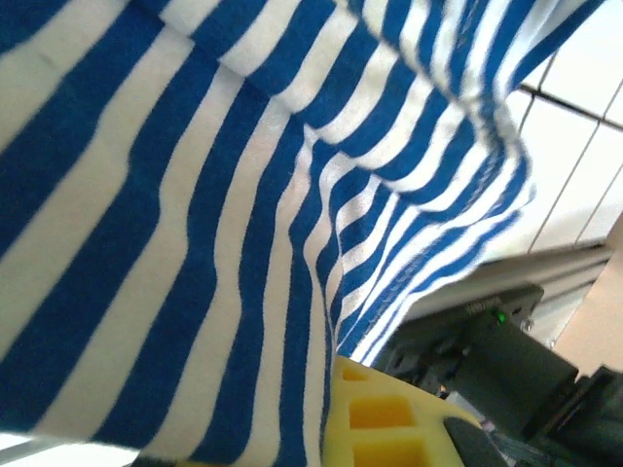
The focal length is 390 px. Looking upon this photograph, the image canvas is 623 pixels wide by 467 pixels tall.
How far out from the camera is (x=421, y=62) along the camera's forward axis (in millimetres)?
107

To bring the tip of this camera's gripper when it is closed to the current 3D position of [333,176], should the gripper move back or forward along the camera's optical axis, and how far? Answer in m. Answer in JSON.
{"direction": "forward", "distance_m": 0.019}

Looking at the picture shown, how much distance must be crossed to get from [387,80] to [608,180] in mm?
306

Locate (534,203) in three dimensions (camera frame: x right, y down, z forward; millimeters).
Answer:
(144, -21, 245)

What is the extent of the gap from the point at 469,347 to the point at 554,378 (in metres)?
0.049

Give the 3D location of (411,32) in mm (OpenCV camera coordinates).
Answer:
(27, -53, 100)

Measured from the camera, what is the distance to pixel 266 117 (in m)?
0.092

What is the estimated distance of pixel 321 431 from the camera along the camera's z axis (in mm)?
64

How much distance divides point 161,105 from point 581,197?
32.3 centimetres

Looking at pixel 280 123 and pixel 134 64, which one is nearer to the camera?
pixel 134 64

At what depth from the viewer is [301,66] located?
86 mm

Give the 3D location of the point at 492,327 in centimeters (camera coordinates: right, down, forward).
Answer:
(12.2, 6.1, 25.6)

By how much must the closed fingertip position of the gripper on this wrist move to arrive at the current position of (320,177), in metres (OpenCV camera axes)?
(0.002, -0.051, 0.015)

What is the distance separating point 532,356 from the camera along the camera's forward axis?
0.778 ft

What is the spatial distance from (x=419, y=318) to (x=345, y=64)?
172 mm

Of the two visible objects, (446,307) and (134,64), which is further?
(446,307)

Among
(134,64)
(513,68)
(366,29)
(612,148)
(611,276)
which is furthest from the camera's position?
(611,276)

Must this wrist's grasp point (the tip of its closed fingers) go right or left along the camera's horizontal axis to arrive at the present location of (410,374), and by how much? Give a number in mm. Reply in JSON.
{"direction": "right", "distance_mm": 62}

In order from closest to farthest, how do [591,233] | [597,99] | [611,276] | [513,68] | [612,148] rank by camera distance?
[513,68]
[597,99]
[612,148]
[591,233]
[611,276]

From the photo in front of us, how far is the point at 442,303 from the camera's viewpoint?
0.777ft

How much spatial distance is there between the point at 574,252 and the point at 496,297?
0.450ft

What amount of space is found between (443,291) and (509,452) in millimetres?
102

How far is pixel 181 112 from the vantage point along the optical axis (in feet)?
0.257

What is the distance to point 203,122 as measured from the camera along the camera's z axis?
0.082 meters

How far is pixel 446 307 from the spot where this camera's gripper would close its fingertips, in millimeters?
174

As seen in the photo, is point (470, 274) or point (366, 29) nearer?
point (366, 29)

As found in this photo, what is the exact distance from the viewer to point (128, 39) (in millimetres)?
67
